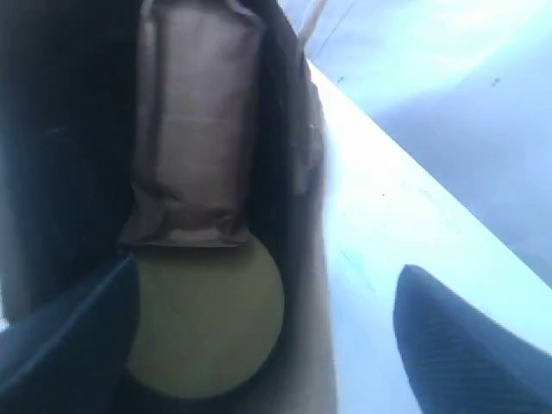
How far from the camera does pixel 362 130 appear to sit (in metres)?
0.511

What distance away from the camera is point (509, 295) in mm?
479

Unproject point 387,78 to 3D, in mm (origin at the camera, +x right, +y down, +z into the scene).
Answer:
(150, -146, 570)

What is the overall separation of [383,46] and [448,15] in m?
0.089

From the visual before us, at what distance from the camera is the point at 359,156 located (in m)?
0.492

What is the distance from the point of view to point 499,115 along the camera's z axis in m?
0.513

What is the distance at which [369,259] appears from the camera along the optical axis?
44.2 cm

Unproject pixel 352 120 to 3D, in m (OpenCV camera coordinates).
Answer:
(0.093, -0.081, 0.513)

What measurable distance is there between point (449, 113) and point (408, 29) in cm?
12.0

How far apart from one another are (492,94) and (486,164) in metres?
0.103

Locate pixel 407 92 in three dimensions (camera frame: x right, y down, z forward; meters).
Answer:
(0.175, -0.126, 0.566)

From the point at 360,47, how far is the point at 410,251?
0.278 metres

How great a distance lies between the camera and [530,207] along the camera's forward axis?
568 mm

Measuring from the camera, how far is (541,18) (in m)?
0.426

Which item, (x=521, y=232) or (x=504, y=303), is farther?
(x=521, y=232)

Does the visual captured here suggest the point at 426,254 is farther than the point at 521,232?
No

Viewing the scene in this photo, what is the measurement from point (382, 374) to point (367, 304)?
0.064 meters

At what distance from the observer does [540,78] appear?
0.461 meters

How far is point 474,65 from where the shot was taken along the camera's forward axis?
0.495 metres

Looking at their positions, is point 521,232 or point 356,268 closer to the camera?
point 356,268
